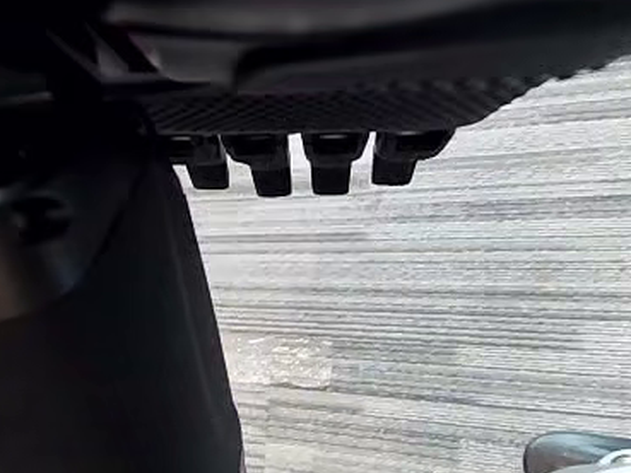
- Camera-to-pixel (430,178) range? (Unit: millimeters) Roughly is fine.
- 633 mm
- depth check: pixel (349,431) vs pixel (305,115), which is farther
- Pixel (349,431)
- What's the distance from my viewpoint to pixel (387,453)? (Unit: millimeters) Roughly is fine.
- 557 mm
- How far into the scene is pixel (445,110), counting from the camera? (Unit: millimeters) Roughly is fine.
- 73 mm
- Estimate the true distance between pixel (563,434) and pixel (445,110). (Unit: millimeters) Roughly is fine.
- 543 mm
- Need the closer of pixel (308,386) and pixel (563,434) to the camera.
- Pixel (563,434)
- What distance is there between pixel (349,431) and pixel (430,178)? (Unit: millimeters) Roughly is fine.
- 310 mm
